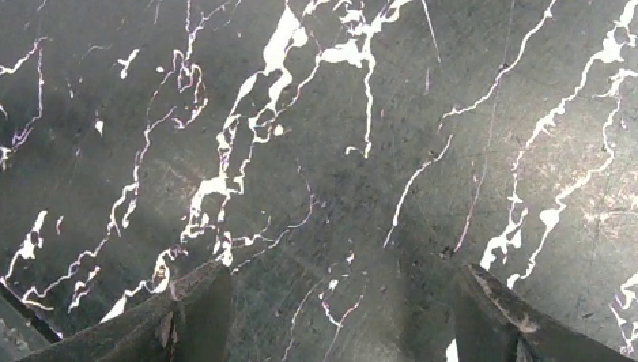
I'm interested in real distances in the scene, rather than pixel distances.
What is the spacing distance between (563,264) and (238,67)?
0.553 ft

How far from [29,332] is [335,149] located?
186 millimetres

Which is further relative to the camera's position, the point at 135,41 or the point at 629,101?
the point at 135,41

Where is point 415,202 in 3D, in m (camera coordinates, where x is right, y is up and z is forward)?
(0.041, -0.009, 0.244)

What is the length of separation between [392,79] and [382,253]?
2.94 inches

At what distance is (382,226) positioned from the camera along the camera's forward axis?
0.812ft

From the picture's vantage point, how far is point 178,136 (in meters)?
0.29

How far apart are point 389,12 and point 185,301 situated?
182 millimetres

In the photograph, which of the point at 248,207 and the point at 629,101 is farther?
the point at 248,207

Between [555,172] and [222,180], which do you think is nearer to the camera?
[555,172]

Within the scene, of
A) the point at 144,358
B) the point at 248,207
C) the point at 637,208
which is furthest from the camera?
the point at 248,207

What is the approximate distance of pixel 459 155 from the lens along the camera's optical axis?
24.0cm

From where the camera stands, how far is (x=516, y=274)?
0.740 feet

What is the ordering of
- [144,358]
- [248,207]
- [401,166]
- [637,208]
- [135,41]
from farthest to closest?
[135,41] > [248,207] > [401,166] > [637,208] > [144,358]

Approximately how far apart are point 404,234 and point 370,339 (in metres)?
0.05

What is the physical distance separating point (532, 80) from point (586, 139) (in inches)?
1.26

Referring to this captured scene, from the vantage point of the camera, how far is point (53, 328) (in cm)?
30.2

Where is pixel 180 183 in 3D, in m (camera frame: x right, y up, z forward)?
(-0.065, -0.001, 0.286)

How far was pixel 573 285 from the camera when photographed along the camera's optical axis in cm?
21.8

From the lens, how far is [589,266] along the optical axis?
216 mm

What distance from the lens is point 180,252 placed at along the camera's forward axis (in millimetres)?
281

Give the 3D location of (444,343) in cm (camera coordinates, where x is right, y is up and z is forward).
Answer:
(5.1, -6.6, 23.2)

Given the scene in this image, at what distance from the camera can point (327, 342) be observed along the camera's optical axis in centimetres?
25.0
